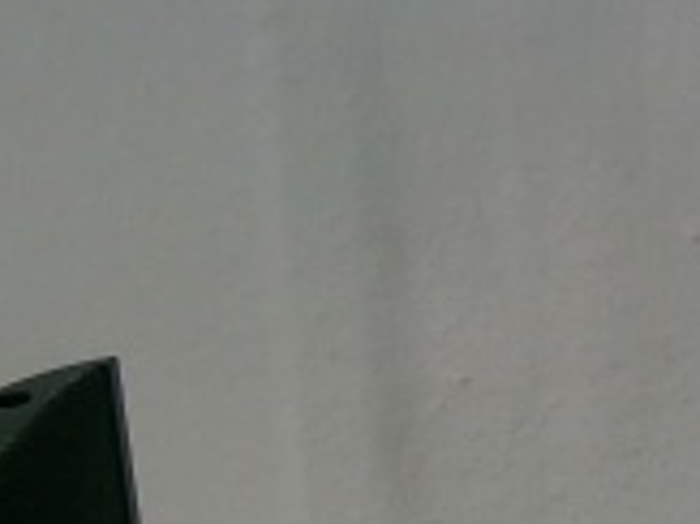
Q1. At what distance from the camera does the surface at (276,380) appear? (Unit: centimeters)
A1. Roughly 19.0 cm

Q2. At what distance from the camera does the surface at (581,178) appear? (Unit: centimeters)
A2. Roughly 17.9 cm

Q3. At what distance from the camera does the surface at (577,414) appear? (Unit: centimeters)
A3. Roughly 18.9 cm

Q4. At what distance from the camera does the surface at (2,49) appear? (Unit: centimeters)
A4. Roughly 17.9 cm

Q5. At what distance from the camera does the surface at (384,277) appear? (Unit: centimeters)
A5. Roughly 18.5 cm

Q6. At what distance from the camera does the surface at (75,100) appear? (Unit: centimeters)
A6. Roughly 18.0 cm

